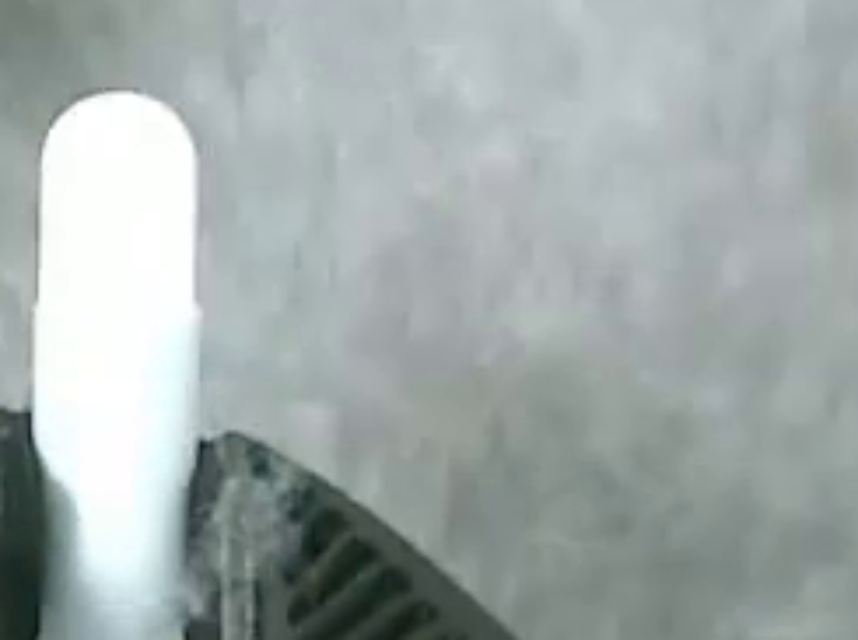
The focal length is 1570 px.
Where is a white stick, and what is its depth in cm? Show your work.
Position in the image: (113, 316)
Endpoints: (49, 568), (178, 572)
Size in pixels = sqrt((178 - 49)^2 + (572 - 568)^2) = 129 px
Actual size ≈ 1.0 cm
Depth = focal length * actual size / size in pixels = 1570 * 1.0 / 129 = 12.2 cm
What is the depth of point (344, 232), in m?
0.25
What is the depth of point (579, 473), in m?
0.25
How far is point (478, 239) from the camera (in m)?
0.26
